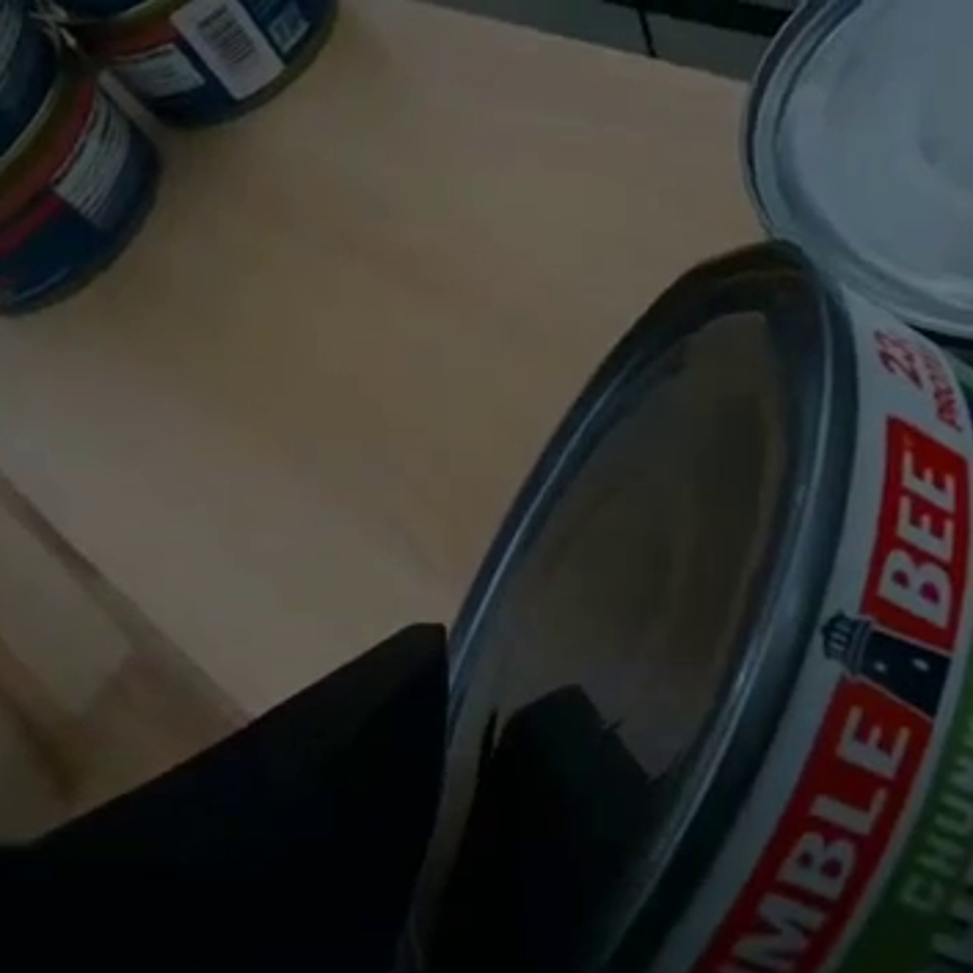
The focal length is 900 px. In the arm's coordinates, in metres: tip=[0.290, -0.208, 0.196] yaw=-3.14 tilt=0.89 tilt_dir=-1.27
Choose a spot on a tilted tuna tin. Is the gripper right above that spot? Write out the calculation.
Tilted tuna tin: at (858, 662)
Going straight down, the gripper lands at: (758, 749)
Offset right in the image ≈ 0.023 m
Offset up in the image ≈ -0.014 m (measured in the arm's xy plane; from this camera angle, the point appears above the landing spot)
Image right, in the arm's axes = (cos(yaw), sin(yaw)) = (cos(-3.14), sin(-3.14)) = (-1.000, -0.002)
Image up, in the arm's axes = (-sin(yaw), cos(yaw)) = (0.002, -1.000)
Move = offset right · image right + offset up · image up = 0.023 · (-1.000, -0.002) + (-0.014) · (0.002, -1.000) = (-0.023, 0.014) m
Target = tip + move = (0.290, -0.208) + (-0.023, 0.014) = (0.267, -0.194) m
Distance to move = √((-0.023)² + 0.014²) = 0.027 m
Lined up (within 0.02 m)? 0.027 ≥ 0.02, so no
